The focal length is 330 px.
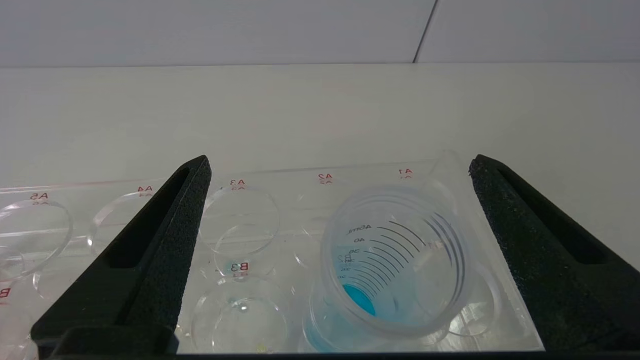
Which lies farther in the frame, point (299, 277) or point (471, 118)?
point (471, 118)

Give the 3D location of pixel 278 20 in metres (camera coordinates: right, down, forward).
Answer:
(-0.035, -0.138, 0.279)

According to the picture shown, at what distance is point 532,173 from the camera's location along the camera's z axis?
0.267 metres

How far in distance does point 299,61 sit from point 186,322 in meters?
0.246

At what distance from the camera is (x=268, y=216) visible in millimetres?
212

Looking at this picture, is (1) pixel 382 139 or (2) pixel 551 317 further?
(1) pixel 382 139

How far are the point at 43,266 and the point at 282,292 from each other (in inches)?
5.31

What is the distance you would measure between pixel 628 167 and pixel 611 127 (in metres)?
0.052

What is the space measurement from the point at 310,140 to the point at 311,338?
14.5 cm

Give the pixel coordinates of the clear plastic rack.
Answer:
(279, 175)

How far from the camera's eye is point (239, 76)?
299 millimetres

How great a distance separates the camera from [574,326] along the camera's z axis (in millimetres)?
69

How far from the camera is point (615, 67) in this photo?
1.256 ft

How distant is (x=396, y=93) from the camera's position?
308 millimetres

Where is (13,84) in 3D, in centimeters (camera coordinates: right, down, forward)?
(-25.1, -7.8, 26.3)

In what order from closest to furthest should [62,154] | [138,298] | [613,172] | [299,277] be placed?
[138,298], [299,277], [62,154], [613,172]

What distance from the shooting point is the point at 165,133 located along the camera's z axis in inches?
9.84

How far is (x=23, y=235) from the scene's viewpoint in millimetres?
193
